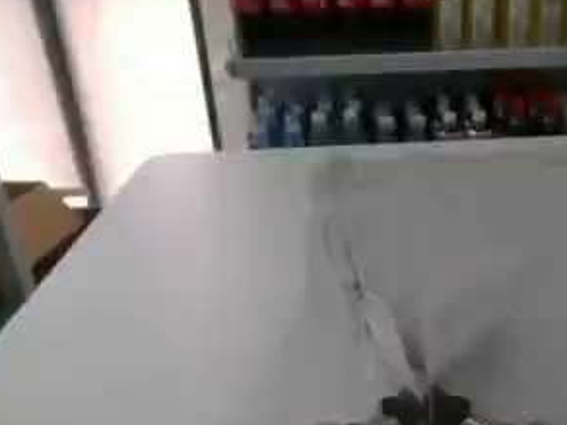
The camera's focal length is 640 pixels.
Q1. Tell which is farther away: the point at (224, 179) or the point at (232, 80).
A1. The point at (232, 80).

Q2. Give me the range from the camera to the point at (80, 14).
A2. 7.0ft.

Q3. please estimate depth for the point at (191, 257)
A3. 1.7ft.

